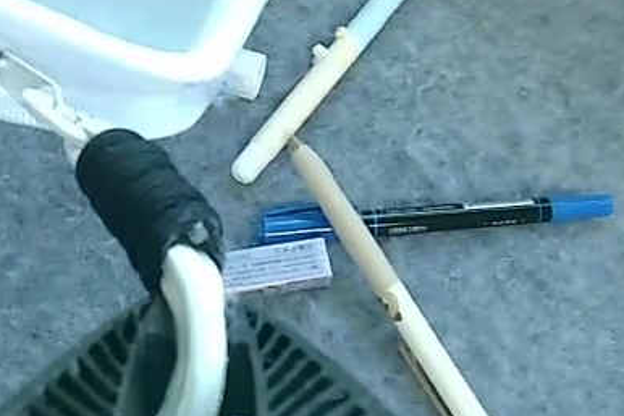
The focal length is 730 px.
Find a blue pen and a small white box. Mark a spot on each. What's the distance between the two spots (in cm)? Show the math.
Blue pen: pixel (430, 216), depth ≈ 28.7 cm
Small white box: pixel (277, 267), depth ≈ 26.9 cm
Offset in the image plane ≈ 6.4 cm
Depth offset = 28.7 - 26.9 = 1.8 cm
Total distance = √(offset in the image plane² + depth offset²) = √(6.4² + 1.8²) = 6.6 cm
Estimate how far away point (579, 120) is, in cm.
31.4
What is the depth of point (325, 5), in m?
0.333
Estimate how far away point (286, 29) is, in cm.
32.7
